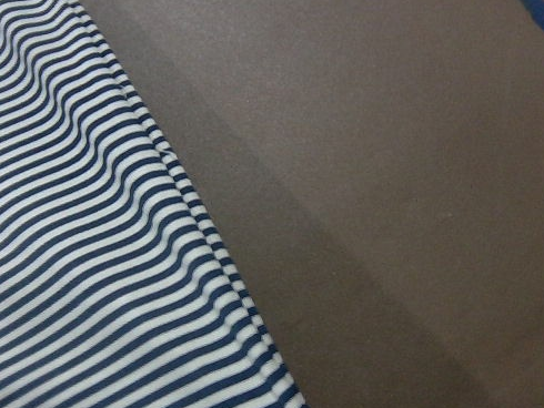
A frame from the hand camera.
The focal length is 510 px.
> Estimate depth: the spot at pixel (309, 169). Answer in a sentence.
Along the camera's viewing axis, the spot at pixel (309, 169) is 216 mm out.
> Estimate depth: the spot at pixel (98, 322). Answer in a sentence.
Along the camera's viewing axis, the spot at pixel (98, 322) is 179 mm out.
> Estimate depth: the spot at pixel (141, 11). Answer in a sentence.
Along the camera's viewing axis, the spot at pixel (141, 11) is 244 mm out.
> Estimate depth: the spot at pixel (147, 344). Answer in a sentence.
Along the camera's viewing axis, the spot at pixel (147, 344) is 174 mm out.
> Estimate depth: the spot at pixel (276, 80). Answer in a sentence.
Along the camera's viewing axis, the spot at pixel (276, 80) is 228 mm out.
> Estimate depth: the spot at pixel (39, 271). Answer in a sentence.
Along the camera's viewing axis, the spot at pixel (39, 271) is 189 mm out.
